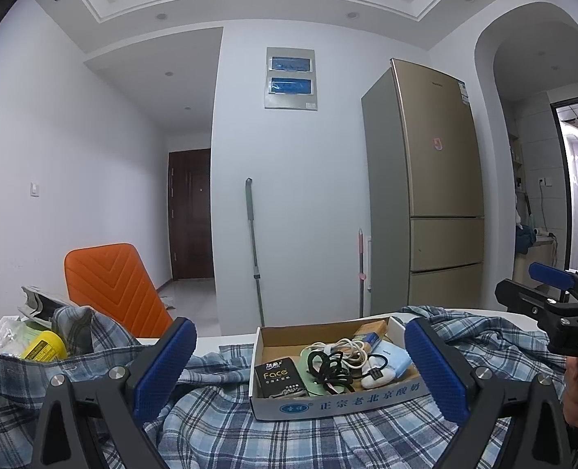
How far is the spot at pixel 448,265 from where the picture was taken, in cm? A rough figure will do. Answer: 105 cm or so.
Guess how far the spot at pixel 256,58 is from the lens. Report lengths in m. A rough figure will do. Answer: The spot at pixel 256,58 sits about 1.37 m away.
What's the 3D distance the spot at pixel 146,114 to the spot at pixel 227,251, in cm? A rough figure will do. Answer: ~273 cm
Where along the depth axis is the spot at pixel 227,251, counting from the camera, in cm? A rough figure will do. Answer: The camera is 142 cm from the spot at pixel 227,251.
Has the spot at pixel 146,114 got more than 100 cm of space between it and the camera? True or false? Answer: True.
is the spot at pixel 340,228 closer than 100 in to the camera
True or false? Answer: True.
